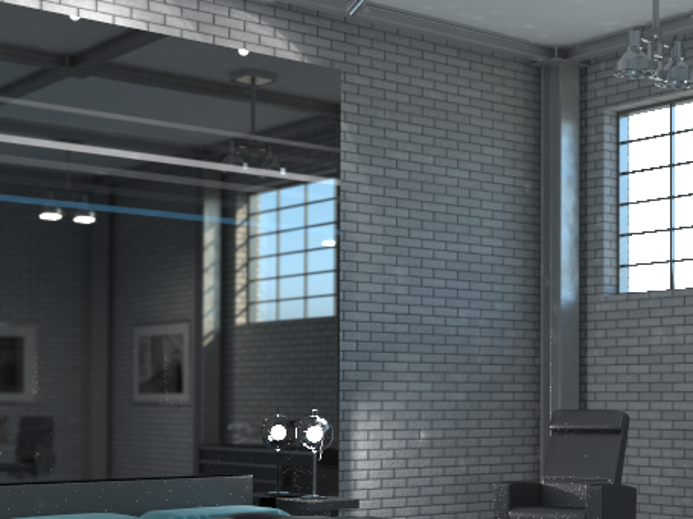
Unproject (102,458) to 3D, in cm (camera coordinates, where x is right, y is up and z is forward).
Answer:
(-149, -124, 850)

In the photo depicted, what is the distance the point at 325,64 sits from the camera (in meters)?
9.89

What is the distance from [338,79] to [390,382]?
221 cm

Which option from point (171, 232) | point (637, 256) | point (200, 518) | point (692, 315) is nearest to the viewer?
point (200, 518)

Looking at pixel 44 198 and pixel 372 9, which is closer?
pixel 44 198

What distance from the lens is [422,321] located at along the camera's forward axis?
33.5 feet

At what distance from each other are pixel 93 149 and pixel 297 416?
2.22 metres

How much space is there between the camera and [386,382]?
32.7ft

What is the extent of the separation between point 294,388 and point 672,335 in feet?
9.54

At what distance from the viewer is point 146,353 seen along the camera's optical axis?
8735 millimetres

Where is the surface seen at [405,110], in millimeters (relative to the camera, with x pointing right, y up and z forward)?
(453, 1114, 10274)

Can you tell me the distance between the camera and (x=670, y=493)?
9905mm

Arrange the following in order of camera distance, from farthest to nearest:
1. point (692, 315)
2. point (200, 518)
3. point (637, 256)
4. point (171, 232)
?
1. point (637, 256)
2. point (692, 315)
3. point (171, 232)
4. point (200, 518)

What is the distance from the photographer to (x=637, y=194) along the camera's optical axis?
10691mm

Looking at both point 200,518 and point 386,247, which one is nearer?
point 200,518

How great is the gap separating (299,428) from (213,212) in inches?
60.2

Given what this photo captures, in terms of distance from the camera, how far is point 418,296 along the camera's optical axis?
1020 centimetres

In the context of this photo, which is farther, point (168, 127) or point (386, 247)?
point (386, 247)

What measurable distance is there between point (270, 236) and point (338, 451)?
1.57m

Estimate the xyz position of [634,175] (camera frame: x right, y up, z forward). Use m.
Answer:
(2.30, 0.68, 10.73)

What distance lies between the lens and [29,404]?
827cm

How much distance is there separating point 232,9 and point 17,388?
9.79ft

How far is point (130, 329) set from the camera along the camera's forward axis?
8.68 metres
